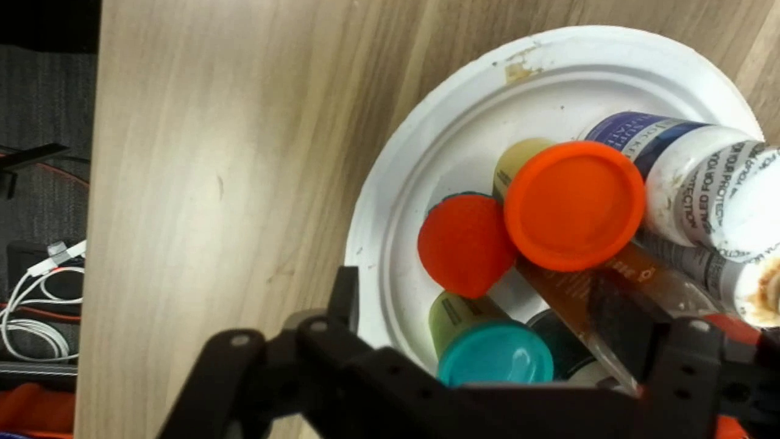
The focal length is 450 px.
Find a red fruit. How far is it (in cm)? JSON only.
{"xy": [467, 244], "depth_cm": 19.3}
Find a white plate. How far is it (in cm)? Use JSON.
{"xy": [535, 110], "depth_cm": 20.9}
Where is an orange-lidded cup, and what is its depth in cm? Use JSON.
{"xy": [575, 207], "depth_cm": 16.9}
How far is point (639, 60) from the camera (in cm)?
19.1
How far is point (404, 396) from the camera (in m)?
0.084
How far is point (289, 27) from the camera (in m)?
0.187
